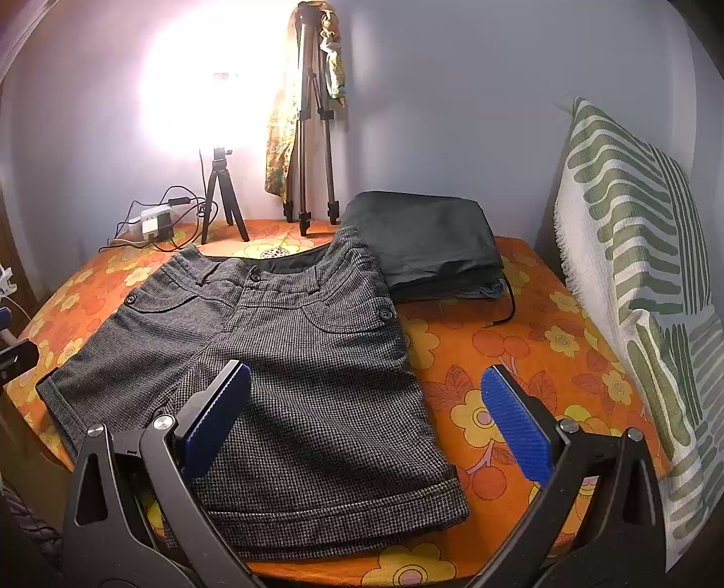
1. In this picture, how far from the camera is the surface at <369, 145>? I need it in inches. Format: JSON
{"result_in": 21.4}
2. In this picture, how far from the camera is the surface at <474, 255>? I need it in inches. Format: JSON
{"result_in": 14.5}
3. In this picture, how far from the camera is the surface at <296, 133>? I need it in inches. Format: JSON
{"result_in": 19.5}
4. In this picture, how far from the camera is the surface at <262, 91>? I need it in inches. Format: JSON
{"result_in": 17.6}
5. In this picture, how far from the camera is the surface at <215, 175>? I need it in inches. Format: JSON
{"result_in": 18.8}
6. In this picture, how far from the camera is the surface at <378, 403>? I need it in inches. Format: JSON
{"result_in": 9.5}
